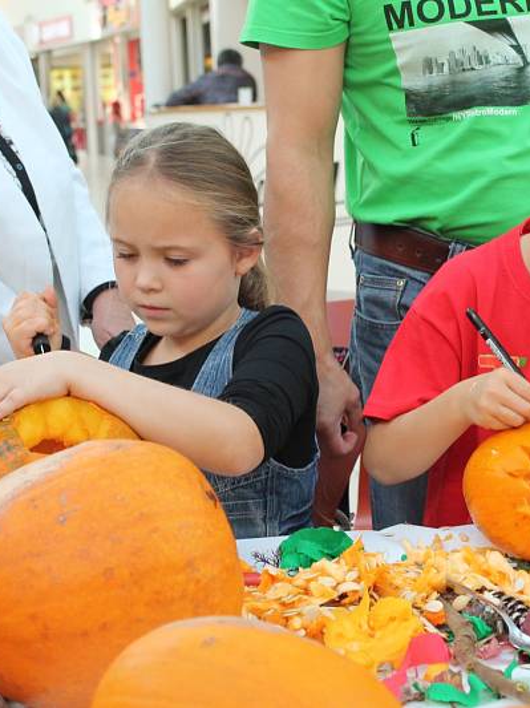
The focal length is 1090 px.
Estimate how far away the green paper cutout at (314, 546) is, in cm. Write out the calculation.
Endpoints: (277, 562), (351, 538)
True size ~ 9.7 cm
Size in the image = sqrt((351 - 277)**2 + (562 - 538)**2) = 78 px
Depth = focal length * true size / size in the image = 1090 * 9.7 / 78 = 135.6 cm
